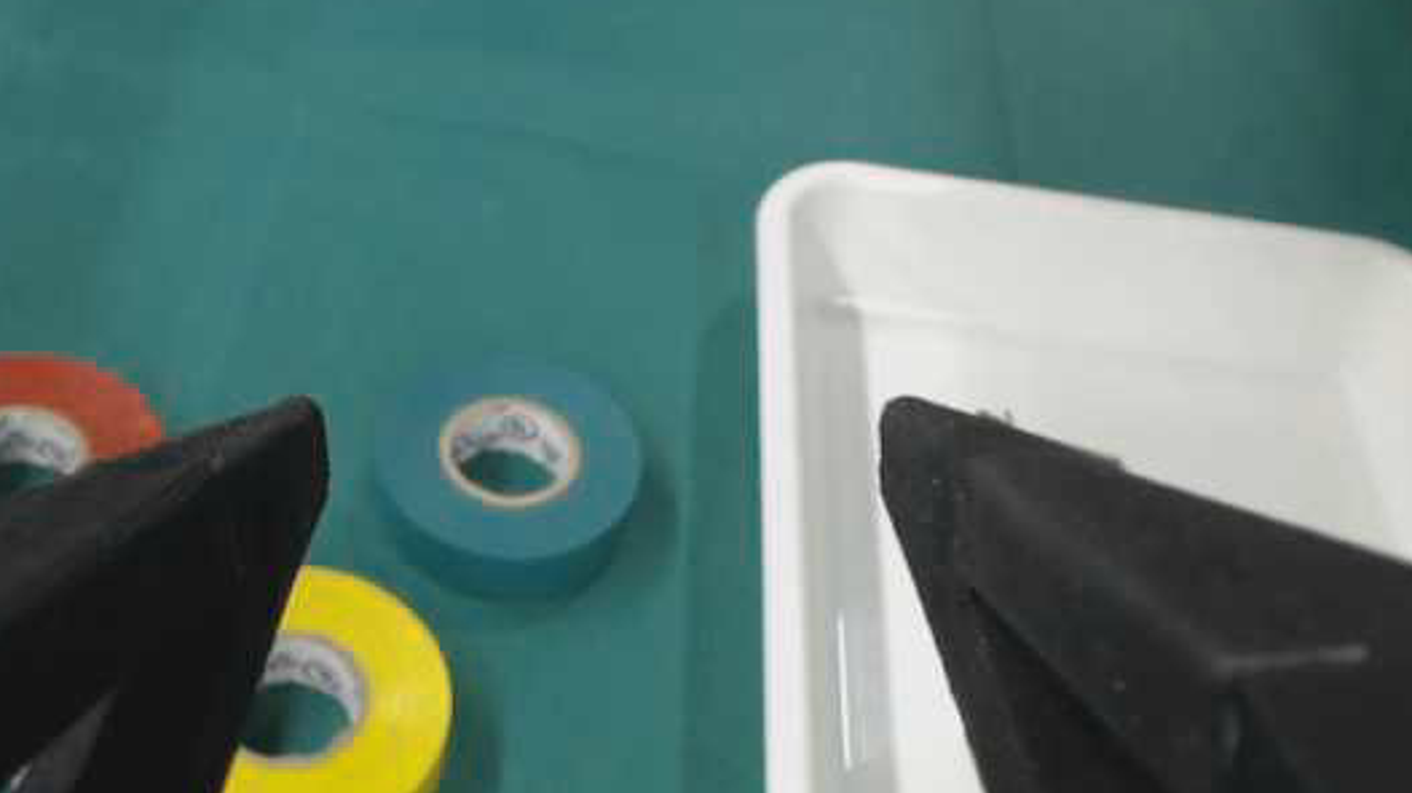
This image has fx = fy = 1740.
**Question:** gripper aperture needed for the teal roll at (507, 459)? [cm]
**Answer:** About 6.7 cm

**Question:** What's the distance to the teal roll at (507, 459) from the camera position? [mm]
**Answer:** About 473 mm

